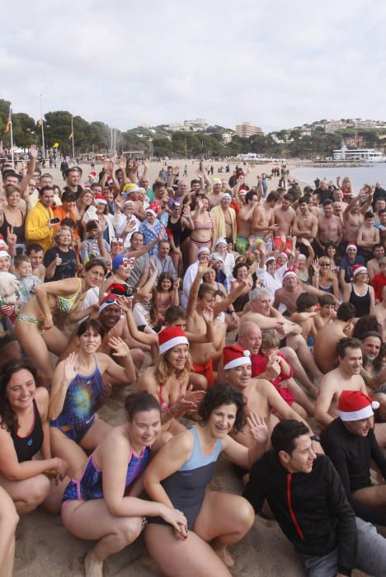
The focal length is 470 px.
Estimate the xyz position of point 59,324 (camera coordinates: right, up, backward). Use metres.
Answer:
(-1.43, -0.38, -5.01)

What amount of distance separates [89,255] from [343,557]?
5098 millimetres

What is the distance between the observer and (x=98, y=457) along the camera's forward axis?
2.90 metres

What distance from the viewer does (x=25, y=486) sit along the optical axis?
3025 millimetres

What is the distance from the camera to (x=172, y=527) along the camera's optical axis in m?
2.81

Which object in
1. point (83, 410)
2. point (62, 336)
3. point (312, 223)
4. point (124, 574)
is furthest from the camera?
point (312, 223)

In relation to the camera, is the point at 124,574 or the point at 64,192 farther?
the point at 64,192

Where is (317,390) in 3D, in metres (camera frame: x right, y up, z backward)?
(1.37, -1.11, -5.11)

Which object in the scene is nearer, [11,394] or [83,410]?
[11,394]

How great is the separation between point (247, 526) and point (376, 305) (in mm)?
4276

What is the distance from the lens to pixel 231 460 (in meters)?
3.44

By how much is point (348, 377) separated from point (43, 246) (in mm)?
4566

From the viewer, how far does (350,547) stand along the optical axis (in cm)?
289

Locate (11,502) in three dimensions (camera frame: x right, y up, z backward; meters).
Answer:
(-1.04, -1.23, -2.68)

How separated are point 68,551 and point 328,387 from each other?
95.9 inches

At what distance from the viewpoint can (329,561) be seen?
9.68 feet

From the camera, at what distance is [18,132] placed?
67.6 m

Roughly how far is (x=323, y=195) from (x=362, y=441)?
10031mm

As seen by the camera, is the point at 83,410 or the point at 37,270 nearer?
the point at 83,410

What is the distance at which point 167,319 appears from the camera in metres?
4.60

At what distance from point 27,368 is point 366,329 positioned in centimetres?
341

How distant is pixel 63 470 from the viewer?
128 inches

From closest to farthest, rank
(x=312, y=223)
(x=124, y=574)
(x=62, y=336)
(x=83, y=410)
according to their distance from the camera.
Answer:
1. (x=124, y=574)
2. (x=83, y=410)
3. (x=62, y=336)
4. (x=312, y=223)
